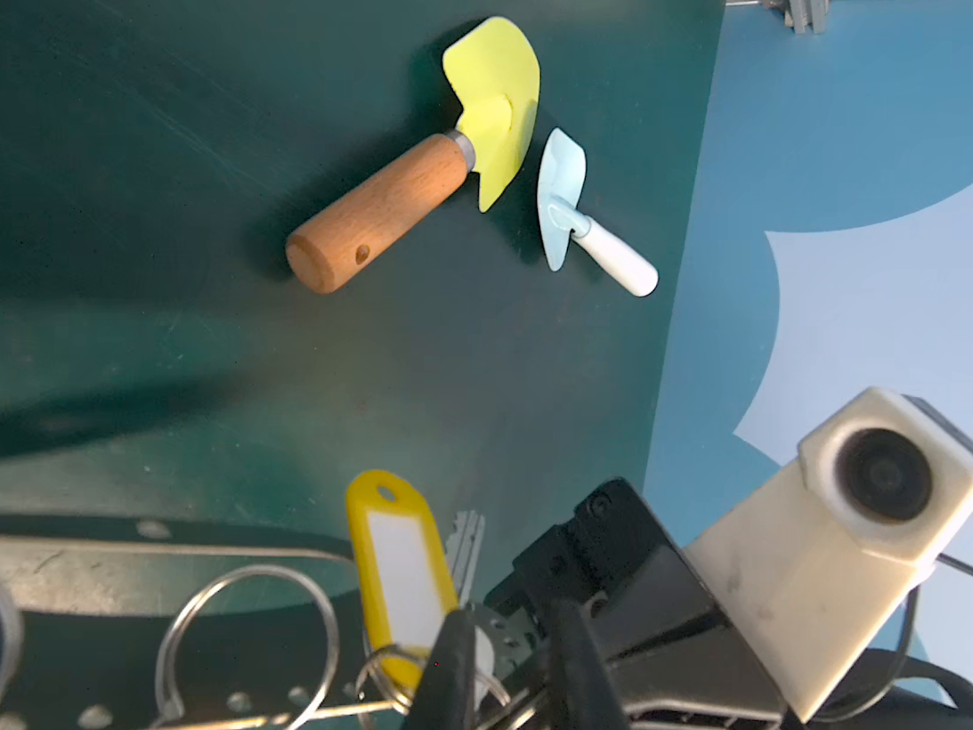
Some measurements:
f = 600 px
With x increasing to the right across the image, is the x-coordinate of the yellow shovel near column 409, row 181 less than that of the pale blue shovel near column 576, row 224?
yes
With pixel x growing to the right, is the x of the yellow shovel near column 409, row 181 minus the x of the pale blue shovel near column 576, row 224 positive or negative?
negative
